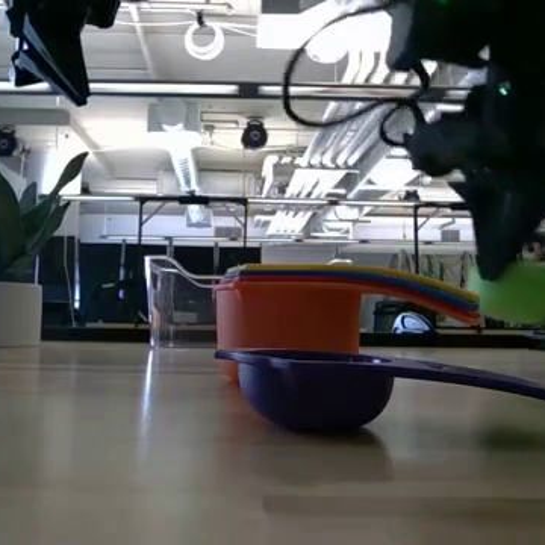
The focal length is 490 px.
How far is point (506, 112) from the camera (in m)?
0.356
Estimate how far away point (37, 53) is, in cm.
47.2
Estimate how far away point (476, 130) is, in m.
0.306
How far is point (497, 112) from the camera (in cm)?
36.1
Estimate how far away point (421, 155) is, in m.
0.335
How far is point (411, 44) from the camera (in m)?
0.360
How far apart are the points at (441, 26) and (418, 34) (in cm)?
1.5
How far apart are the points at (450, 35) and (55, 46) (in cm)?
32.9
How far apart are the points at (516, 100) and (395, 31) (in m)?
0.103
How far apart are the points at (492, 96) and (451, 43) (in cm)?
5.0
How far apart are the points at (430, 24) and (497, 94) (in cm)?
7.2
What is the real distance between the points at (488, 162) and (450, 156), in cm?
5.1
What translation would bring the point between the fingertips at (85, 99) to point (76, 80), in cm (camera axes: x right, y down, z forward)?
-0.5, -1.2, -1.3
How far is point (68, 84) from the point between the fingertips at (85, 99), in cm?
1.9
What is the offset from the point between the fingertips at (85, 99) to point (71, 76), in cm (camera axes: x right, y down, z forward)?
-0.8, -1.5, -1.6
